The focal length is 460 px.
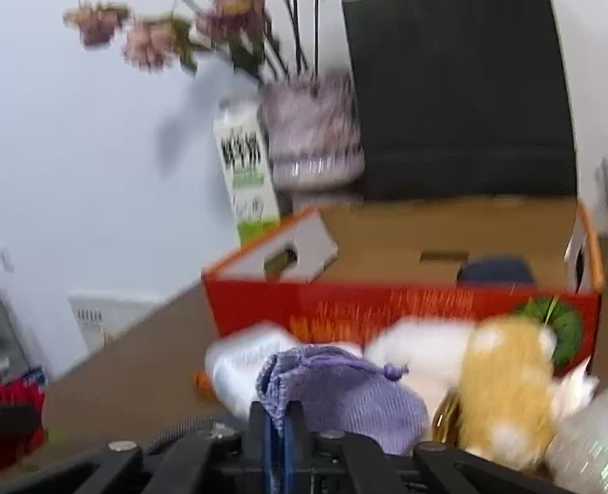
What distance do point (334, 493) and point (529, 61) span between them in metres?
0.481

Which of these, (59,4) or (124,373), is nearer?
(124,373)

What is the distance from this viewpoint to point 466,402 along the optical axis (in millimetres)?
231

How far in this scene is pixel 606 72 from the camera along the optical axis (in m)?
0.471

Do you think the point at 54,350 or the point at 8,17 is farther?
the point at 54,350

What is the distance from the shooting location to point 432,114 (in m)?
0.507

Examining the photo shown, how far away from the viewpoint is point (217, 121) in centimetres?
65.9

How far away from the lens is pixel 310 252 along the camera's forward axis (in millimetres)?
560

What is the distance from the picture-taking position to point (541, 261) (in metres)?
0.471

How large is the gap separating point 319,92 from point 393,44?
0.111m

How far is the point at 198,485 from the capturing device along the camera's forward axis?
7.1cm

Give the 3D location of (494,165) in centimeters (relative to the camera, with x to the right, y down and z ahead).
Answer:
(21.3, -9.6, 48.6)

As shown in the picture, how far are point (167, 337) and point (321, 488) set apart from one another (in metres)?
0.415

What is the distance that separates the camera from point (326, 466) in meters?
0.090

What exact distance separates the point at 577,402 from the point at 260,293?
10.11 inches

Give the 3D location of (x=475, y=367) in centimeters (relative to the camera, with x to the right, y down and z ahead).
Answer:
(9.8, 6.6, 24.4)

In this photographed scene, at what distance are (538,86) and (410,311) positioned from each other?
0.299 metres

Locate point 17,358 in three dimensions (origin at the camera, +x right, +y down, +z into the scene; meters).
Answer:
(-1.151, 0.422, 1.569)

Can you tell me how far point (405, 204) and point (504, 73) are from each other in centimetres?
19.6

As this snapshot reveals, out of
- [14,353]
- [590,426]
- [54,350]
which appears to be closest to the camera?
[590,426]

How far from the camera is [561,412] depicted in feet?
0.661

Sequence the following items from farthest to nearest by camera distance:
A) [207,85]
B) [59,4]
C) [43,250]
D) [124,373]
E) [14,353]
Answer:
[14,353]
[43,250]
[59,4]
[207,85]
[124,373]
